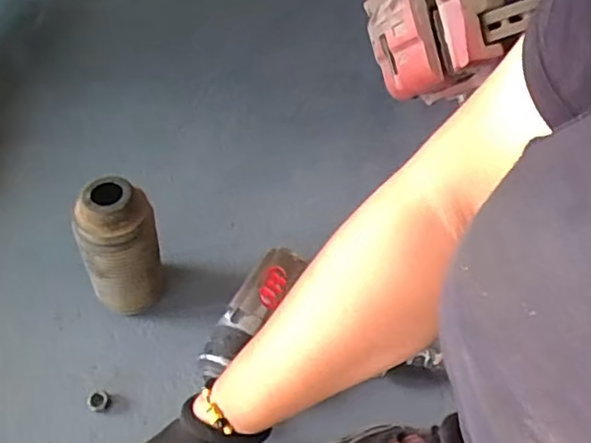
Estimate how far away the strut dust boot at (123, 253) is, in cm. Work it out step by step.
Endpoints: (97, 179), (144, 310)
Actual size: about 14.4 cm
Apparent size = sqrt((144 - 97)^2 + (310 - 179)^2) = 139 px
Focal length: about 600 px
Depth = focal length * actual size / apparent size = 600 * 14.4 / 139 = 62.2 cm
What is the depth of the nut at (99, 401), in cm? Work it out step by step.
Endpoints: (86, 401), (111, 401)
Actual size: about 2.5 cm
Apparent size = 111 - 86 = 25 px
Depth = focal length * actual size / apparent size = 600 * 2.5 / 25 = 60.0 cm
